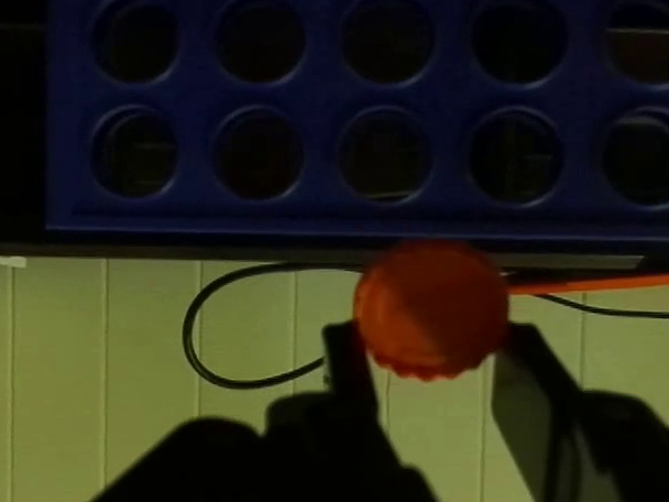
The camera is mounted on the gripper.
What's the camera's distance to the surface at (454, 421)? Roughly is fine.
The surface at (454, 421) sits about 27 inches away.
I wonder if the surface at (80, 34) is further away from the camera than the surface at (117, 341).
no
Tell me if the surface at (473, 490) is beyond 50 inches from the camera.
no
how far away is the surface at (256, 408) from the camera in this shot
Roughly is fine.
I'd estimate 27 inches.
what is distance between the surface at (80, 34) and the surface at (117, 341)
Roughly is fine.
~20 inches
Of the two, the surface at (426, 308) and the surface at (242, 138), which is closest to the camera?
The surface at (426, 308) is nearer the lens.
